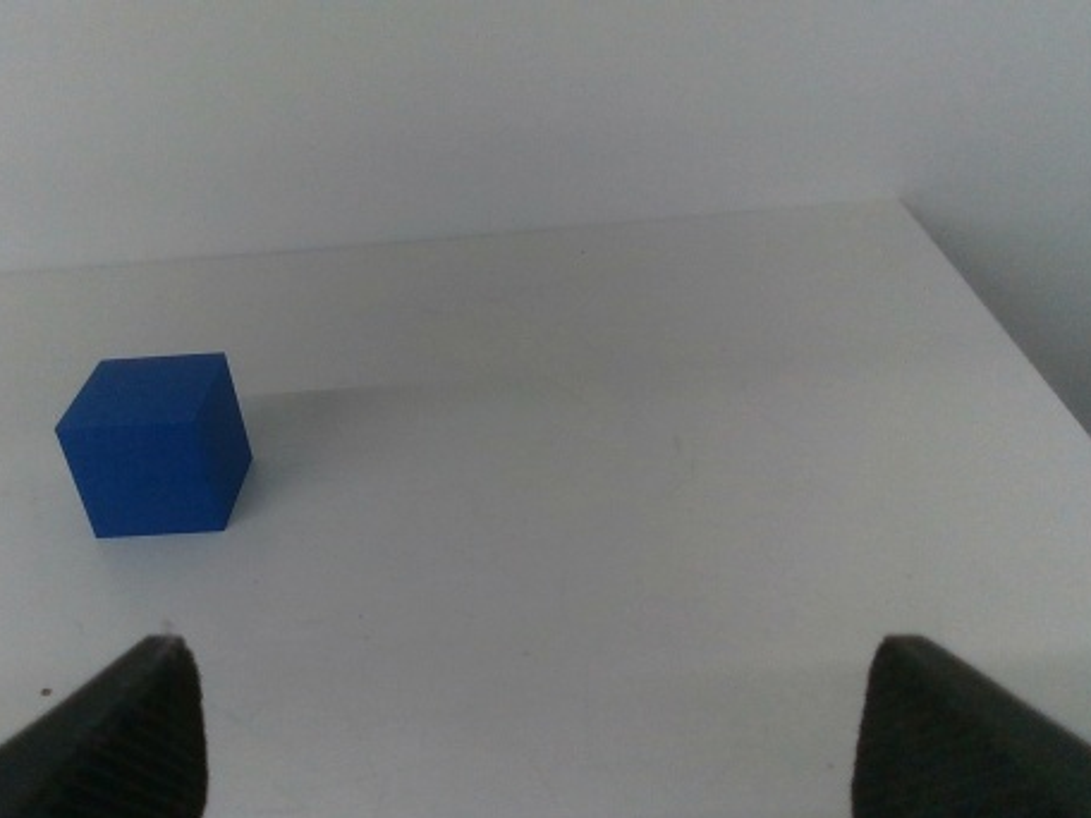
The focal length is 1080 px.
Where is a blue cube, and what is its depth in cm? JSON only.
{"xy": [151, 426], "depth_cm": 38.9}
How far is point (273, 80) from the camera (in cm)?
60.5
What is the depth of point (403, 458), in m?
0.450
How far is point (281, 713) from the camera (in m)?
0.334
